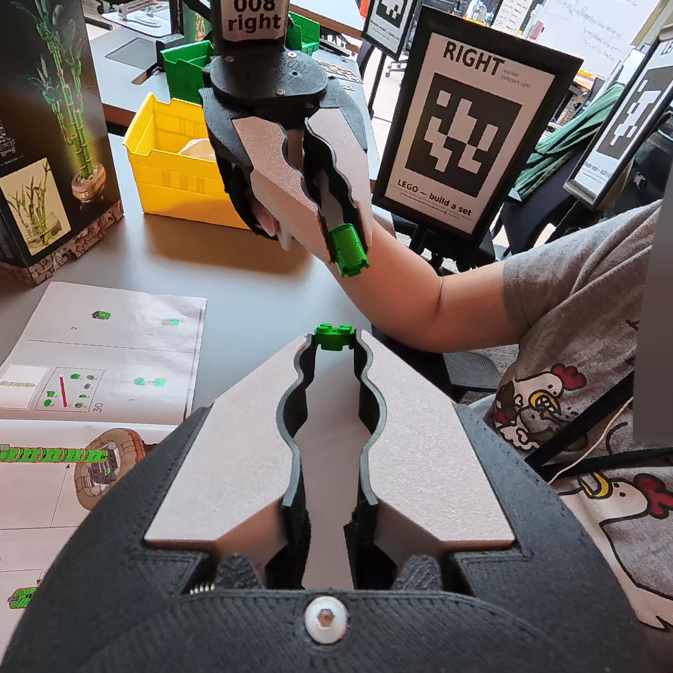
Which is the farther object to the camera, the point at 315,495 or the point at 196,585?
the point at 315,495

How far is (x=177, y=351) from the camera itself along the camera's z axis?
0.416 metres

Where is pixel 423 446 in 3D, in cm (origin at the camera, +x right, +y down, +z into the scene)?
(2.0, 2.6, 8.1)

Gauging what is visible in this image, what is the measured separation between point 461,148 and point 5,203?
0.656 meters

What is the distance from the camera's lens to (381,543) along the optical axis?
70mm

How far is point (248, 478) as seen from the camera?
2.87 inches

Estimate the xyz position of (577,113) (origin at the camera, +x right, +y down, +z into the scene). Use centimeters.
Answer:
(266.1, -242.5, 425.9)

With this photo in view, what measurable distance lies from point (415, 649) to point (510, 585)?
0.020 m

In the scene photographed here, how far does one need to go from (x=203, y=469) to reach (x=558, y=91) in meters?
0.721

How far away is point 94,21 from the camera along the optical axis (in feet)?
10.348

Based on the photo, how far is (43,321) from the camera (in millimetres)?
396

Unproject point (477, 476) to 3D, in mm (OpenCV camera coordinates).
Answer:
(29, 30, 73)

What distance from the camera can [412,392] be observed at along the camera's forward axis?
99mm

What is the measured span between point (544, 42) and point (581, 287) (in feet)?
12.875

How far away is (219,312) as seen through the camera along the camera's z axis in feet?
1.566

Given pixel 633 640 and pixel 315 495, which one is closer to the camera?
pixel 633 640

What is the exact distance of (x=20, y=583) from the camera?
0.240 metres

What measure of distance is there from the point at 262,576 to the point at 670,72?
3.369 feet

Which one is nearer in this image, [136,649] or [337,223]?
[136,649]

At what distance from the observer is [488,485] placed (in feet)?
0.233

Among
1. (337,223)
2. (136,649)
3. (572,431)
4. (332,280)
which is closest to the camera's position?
(136,649)

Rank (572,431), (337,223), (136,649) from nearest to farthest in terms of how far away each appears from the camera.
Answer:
(136,649) < (337,223) < (572,431)

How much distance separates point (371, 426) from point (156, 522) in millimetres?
61
